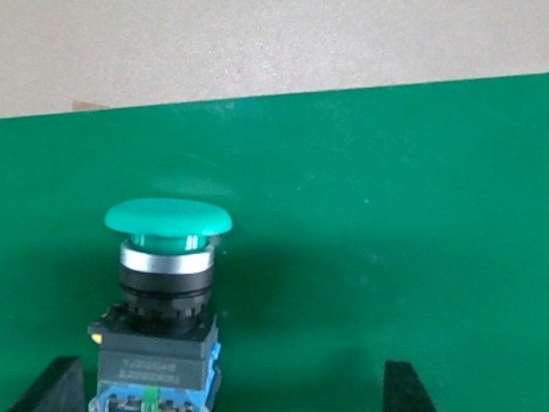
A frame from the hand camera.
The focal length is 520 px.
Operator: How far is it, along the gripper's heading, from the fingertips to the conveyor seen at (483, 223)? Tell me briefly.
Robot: Around 0.018 m to go.
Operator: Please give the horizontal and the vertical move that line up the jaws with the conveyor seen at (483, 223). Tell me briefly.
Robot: Shift it 0.084 m right and 0.045 m up.
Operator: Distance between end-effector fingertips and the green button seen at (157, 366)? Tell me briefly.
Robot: It measures 0.030 m.
